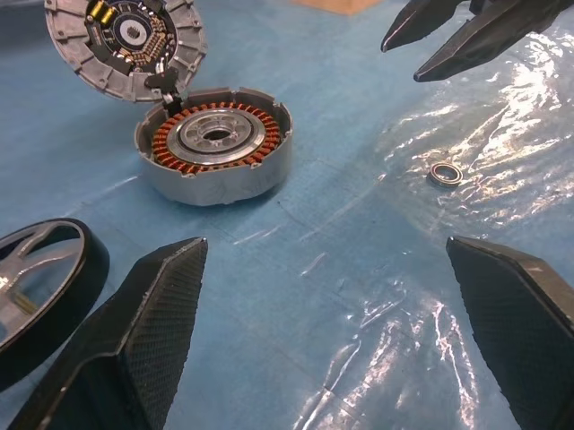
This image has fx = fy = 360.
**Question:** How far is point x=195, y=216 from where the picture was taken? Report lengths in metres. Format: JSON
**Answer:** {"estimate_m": 0.199}

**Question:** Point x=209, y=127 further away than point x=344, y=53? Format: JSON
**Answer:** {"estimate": false}

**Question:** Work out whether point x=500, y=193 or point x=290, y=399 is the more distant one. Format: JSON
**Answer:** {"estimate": "point x=500, y=193"}

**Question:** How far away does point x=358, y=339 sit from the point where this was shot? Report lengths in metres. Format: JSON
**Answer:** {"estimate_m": 0.152}

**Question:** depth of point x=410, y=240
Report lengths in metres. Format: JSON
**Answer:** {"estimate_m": 0.190}

